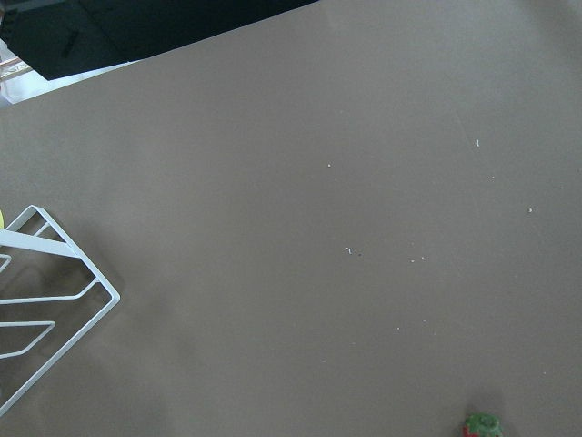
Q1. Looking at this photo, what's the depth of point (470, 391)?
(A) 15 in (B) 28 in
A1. (A)

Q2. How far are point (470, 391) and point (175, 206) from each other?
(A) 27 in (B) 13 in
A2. (B)

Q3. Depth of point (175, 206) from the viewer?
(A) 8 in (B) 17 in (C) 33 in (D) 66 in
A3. (B)

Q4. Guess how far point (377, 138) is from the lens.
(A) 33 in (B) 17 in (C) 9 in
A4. (B)

